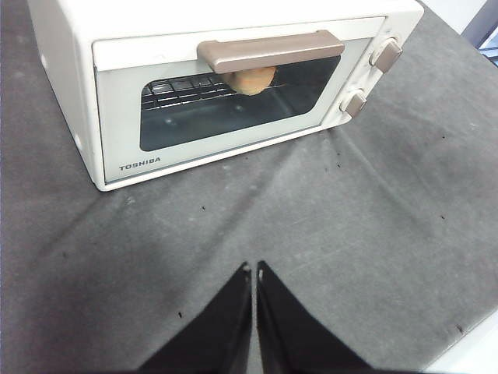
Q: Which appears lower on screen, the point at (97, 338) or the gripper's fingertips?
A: the point at (97, 338)
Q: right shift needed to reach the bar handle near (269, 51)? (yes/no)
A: yes
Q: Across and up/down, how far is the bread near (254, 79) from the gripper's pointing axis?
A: left by 0.1 cm; up by 4.8 cm
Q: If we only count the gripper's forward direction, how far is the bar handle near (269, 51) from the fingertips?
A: 18.4 cm
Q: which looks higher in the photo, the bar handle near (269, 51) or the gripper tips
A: the bar handle near (269, 51)
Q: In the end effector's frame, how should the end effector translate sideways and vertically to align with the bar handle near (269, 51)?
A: right by 1.2 cm; up by 7.4 cm
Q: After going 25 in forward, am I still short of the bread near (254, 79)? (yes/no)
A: no
